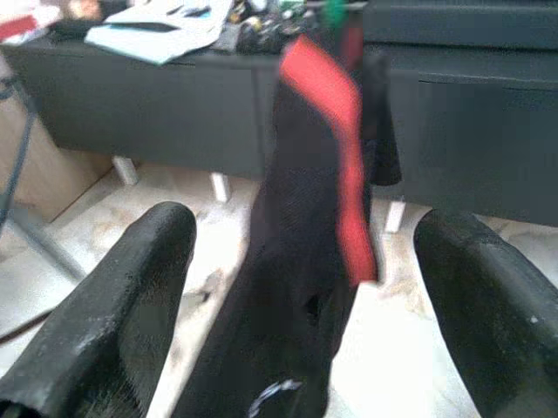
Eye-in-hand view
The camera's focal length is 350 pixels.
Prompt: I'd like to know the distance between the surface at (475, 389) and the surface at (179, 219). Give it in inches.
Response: 3.1 inches.

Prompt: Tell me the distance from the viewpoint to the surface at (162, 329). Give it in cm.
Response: 7.7 centimetres.

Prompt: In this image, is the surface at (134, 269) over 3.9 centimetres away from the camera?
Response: Yep.

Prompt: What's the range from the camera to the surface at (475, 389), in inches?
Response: 2.9 inches.

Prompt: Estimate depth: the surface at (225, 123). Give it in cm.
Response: 88.2 centimetres.

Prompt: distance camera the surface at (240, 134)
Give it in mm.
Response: 891 millimetres.

